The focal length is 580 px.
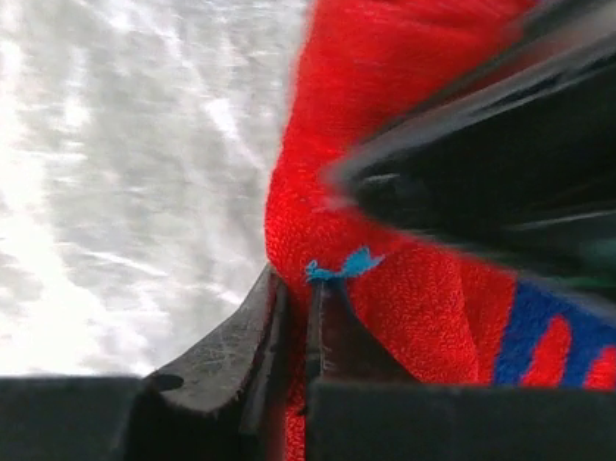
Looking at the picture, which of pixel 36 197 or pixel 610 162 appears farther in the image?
pixel 36 197

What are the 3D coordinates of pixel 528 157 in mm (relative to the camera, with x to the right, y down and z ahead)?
(33, -11, 86)

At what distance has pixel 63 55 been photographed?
14.9 cm

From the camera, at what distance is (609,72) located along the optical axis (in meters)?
0.072

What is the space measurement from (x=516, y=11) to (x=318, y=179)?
5.7 cm

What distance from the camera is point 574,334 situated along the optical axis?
0.522 feet

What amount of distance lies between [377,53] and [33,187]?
4.06 inches

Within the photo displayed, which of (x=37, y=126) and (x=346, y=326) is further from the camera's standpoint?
(x=37, y=126)

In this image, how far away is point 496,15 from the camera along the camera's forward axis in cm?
12.2

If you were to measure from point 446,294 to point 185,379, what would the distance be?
8.5 centimetres

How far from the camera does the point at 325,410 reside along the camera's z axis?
3.3cm

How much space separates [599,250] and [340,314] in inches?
1.78

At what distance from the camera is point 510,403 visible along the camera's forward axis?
0.108ft

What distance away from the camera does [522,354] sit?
159mm

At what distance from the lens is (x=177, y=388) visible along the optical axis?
74 mm

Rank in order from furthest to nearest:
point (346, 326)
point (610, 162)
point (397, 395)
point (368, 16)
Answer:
point (368, 16), point (346, 326), point (610, 162), point (397, 395)

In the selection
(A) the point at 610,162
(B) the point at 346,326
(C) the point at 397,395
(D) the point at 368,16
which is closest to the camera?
(C) the point at 397,395

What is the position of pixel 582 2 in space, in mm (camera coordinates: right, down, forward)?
(49, -41, 100)

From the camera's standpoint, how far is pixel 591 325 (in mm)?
159

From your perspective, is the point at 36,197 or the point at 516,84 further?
the point at 36,197

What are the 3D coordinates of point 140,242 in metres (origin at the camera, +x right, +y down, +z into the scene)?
(-0.048, 0.003, 0.166)

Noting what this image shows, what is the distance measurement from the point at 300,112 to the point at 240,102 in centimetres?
2.4

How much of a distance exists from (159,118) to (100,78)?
0.059ft
